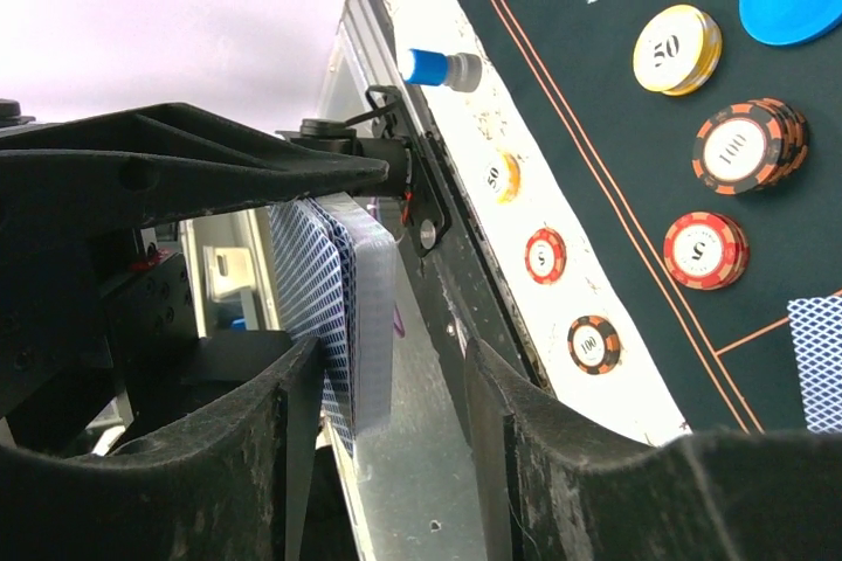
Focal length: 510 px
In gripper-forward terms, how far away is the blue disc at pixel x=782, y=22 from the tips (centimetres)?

14.9

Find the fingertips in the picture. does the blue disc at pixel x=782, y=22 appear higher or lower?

higher

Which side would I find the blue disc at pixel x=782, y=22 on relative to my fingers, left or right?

right

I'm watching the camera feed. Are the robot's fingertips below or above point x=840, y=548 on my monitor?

above

